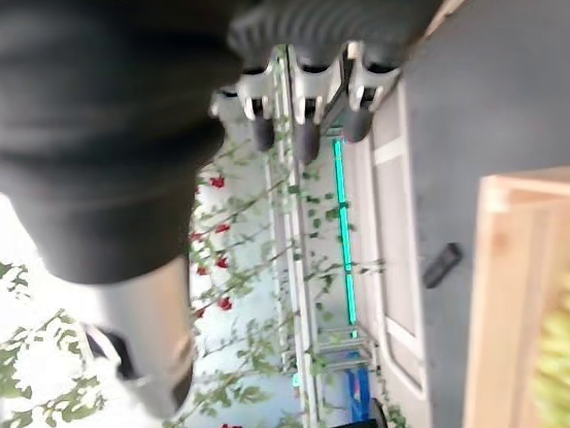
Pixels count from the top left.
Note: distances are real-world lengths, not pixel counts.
For the log: distance between the spot at x=469, y=41 and the spot at x=518, y=218?
=> Roughly 34.1 cm.
is the camera less than 13 cm away from the spot at x=52, y=236
(yes/no)
=> yes
Please estimate how far the spot at x=185, y=218 lies from the spot at x=508, y=137.
=> Just about 52.9 cm.
Estimate depth: the spot at x=189, y=315.
=> Depth: 7.9 cm.
